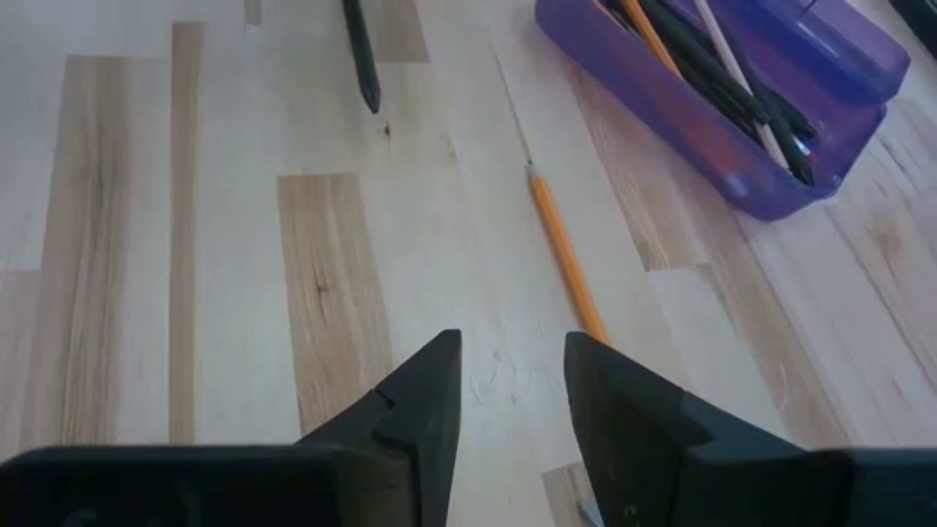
Operator: Estimate the left/right move needed to align the gripper with the black pen at (369, 85).
Robot: left: 6.5 cm
Operator: how far is the black pen at (369, 85) off the gripper line vertically in the hand cam
Robot: up: 5.7 cm
Operator: In this wrist-cam shot, is the purple supply box at (824, 57) right of the fingers? Reply YES or NO.
Robot: YES
Operator: Compute the distance from the fingertips to the orange pencil at (590, 319).
Robot: 12.9 cm
